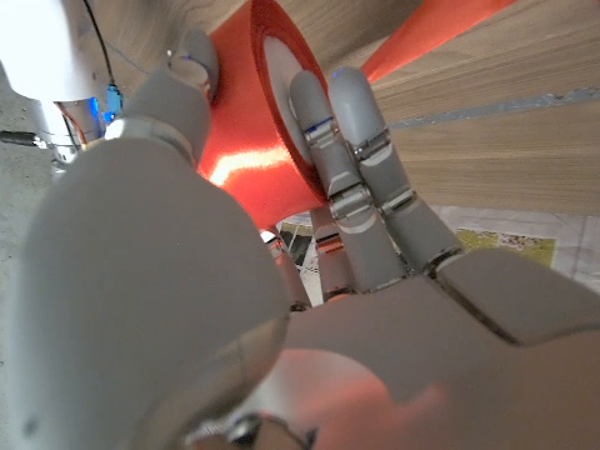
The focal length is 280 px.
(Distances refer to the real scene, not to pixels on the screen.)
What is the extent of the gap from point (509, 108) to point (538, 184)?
16.7 centimetres

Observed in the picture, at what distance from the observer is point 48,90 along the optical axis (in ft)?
0.813

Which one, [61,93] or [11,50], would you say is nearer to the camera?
[11,50]

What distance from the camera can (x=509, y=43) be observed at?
0.918ft

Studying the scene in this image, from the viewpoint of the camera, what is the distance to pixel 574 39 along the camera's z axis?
0.850ft

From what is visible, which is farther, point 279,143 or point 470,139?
point 470,139

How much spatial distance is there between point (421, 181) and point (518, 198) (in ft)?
0.496

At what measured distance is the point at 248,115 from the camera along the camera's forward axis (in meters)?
0.109

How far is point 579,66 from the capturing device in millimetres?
277

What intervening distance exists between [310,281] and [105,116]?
0.608 metres

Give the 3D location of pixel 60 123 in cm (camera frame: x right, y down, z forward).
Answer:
(-24.1, -9.4, 26.7)

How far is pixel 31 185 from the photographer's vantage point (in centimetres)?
65.3

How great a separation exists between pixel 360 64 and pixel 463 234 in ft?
1.251

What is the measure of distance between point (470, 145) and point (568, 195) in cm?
16.5

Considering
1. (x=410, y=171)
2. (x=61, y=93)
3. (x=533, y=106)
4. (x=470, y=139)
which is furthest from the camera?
(x=410, y=171)

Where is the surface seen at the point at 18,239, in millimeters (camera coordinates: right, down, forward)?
(-698, 33, 645)

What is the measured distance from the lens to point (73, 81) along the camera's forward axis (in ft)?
0.826

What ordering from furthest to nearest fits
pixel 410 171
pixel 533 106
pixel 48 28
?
pixel 410 171
pixel 533 106
pixel 48 28

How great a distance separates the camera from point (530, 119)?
347mm

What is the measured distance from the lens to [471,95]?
346 millimetres

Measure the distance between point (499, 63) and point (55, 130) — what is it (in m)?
0.456

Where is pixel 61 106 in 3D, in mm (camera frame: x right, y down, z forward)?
(-233, -106, 260)

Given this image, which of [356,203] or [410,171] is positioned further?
[410,171]
